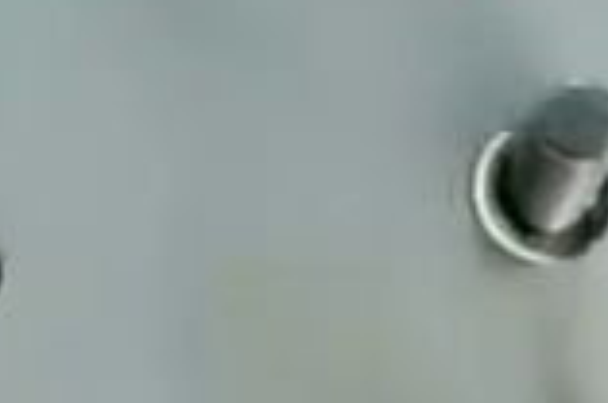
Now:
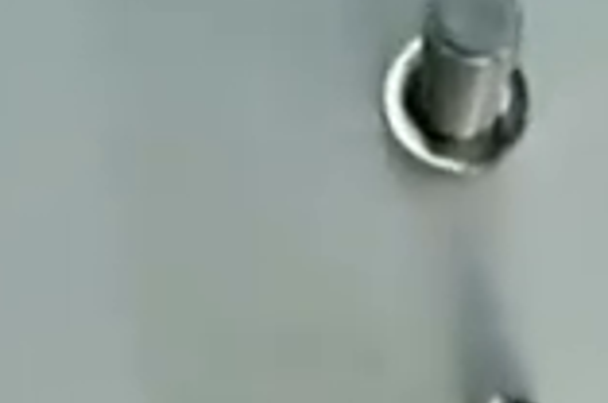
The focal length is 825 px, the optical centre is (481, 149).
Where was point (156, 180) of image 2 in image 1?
[241, 267]
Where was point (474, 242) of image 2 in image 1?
[563, 330]
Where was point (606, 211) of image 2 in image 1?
out of view
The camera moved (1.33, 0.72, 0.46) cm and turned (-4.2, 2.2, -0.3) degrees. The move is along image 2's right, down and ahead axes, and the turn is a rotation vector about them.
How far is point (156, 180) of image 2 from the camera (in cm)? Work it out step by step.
Match in image 1: (241, 267)
Lens distortion: too large to triangulate
Estimated depth ≈ 20.1 cm
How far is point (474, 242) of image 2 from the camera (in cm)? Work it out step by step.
Match in image 1: (563, 330)
Lens distortion: small
With the camera's turn undone = (563, 330) rotated by (4.2, -2.2, 0.3) degrees = (529, 267)
Parallax in x = 529 - 474 = 55 px
Pixels from centre = 529 - 481 = 48 px
Depth = (focal length * move right - pixels from centre * move ahead) / parallax = (825 * 1.33 - 48 * 0.46) / 55 = (1097.25 - 22.08) / 55 = 1075.17 / 55 = 19.5 cm
